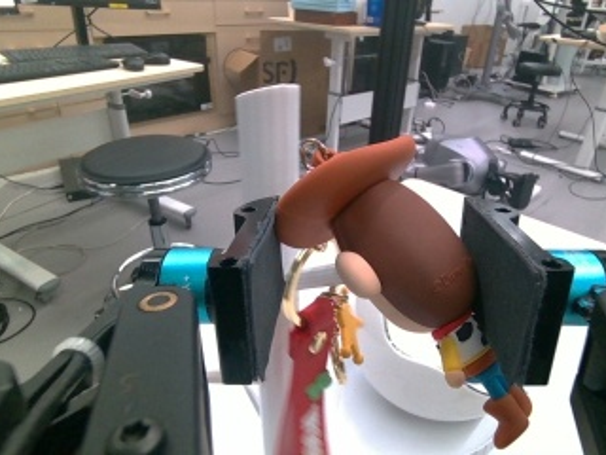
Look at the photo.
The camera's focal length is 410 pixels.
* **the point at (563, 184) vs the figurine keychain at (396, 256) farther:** the point at (563, 184)
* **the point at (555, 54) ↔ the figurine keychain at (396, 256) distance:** 13.8 ft
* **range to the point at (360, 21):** 6.8 ft
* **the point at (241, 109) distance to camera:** 0.4 ft
